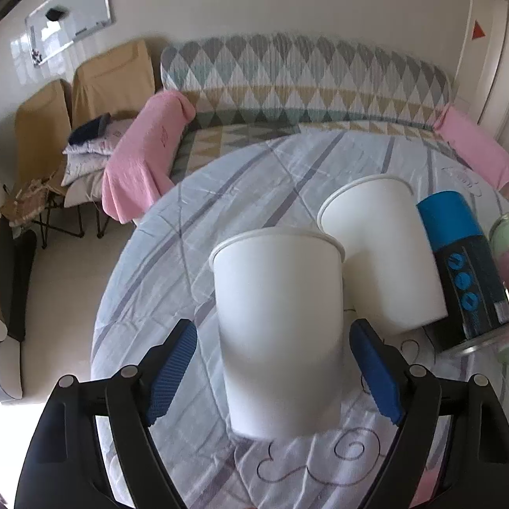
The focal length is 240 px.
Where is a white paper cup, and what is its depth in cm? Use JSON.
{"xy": [277, 280], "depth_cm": 9.5}
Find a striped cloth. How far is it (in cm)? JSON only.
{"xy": [271, 183], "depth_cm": 22.2}
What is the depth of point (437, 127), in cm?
103.6
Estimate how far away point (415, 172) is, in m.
0.24
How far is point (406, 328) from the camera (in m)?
0.10
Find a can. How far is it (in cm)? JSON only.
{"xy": [475, 296], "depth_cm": 10.4}
